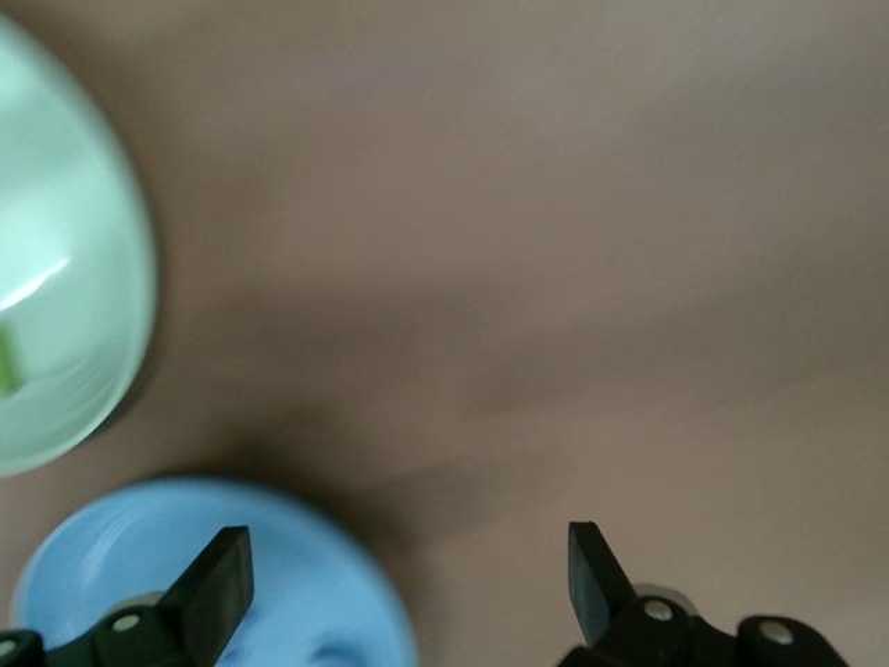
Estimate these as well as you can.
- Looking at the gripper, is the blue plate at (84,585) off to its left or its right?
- Left for the blue plate at (84,585).
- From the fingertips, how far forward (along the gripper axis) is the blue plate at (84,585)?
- 99 mm from the fingertips.
